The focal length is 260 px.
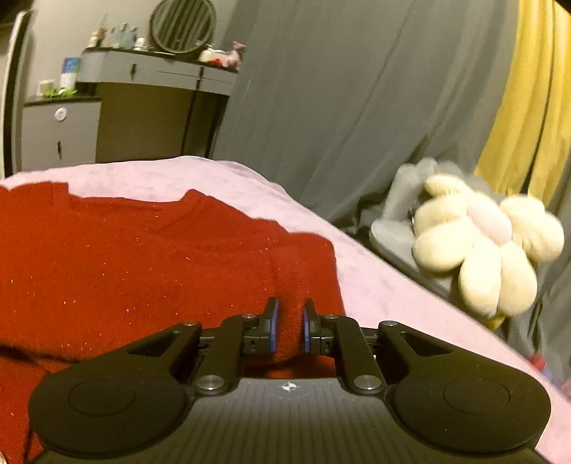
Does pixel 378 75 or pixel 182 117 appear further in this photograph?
pixel 182 117

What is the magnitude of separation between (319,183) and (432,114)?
1.894 ft

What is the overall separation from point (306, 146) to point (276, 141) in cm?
18.1

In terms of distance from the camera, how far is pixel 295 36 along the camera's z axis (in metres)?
1.04

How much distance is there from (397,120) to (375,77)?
207 millimetres

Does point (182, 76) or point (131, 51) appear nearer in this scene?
point (131, 51)

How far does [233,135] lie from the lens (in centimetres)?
141.1

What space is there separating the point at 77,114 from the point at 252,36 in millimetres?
1040

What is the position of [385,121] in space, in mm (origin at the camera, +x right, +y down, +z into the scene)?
(378, -487, 928)

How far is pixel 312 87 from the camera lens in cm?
106.8

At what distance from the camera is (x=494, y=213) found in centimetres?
60.8

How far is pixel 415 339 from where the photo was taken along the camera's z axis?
79 millimetres

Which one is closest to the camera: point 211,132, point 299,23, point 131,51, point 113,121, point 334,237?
point 334,237

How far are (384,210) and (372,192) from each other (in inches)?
7.60

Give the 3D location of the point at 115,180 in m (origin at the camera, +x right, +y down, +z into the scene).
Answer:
(-0.253, -0.095, 0.320)

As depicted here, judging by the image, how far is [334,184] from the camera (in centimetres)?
112.0

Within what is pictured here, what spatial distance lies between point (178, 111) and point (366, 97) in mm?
1285

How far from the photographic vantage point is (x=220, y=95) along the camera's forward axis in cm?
145.5

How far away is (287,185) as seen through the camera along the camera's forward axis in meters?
1.26

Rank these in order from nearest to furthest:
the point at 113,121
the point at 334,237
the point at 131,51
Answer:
1. the point at 334,237
2. the point at 131,51
3. the point at 113,121

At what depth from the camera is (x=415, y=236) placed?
780 mm

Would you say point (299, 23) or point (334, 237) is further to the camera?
point (299, 23)

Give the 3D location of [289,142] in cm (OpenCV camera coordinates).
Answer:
(-0.2, -48.8, 120.8)
